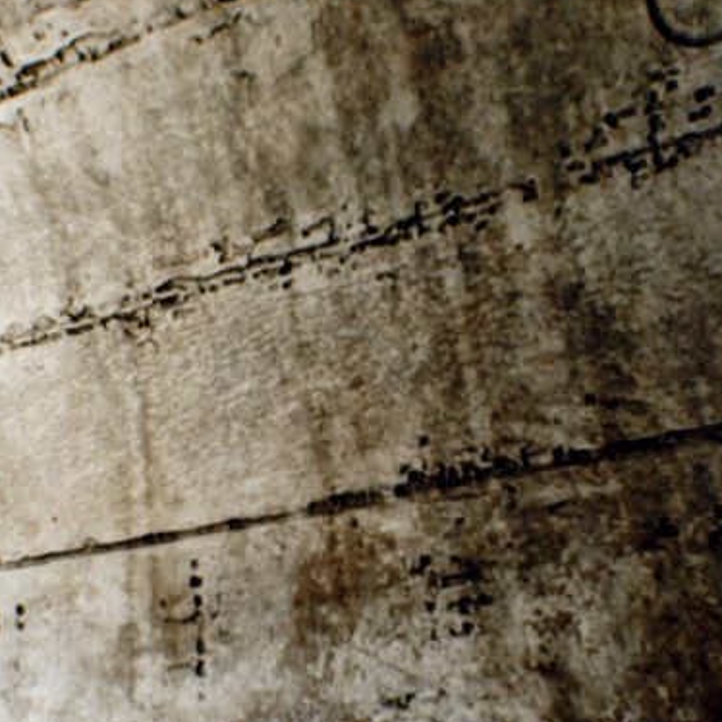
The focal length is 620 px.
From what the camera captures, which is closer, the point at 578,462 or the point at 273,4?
the point at 578,462

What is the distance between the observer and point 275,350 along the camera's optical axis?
81 centimetres

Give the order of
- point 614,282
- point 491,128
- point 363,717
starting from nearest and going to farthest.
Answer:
point 363,717 → point 614,282 → point 491,128

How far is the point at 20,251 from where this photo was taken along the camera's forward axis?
35.7 inches

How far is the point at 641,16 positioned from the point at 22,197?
2.65ft

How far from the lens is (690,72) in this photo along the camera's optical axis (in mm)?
726

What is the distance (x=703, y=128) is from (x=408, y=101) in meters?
0.32

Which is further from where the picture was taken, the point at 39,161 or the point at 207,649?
the point at 39,161

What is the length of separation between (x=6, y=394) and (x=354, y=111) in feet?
2.07

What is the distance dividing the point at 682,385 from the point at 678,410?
0.09 ft

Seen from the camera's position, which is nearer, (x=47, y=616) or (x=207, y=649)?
(x=207, y=649)

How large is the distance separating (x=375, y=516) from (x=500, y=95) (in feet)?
1.67

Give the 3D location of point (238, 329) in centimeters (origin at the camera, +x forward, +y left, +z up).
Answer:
(82, 16, 4)

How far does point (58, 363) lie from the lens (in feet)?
2.89

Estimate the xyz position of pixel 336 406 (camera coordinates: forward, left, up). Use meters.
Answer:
(0.76, 0.03, -0.06)

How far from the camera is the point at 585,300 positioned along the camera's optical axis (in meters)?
0.72

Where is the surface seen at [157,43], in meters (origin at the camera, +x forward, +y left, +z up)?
(0.83, 0.26, 0.39)

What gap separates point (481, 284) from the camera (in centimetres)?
75

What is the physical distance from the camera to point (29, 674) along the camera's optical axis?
749mm

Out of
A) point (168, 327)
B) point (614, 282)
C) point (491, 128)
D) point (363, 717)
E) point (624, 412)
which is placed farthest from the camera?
point (168, 327)

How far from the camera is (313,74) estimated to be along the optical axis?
800mm

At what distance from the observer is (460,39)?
2.52 feet

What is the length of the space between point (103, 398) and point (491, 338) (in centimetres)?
54
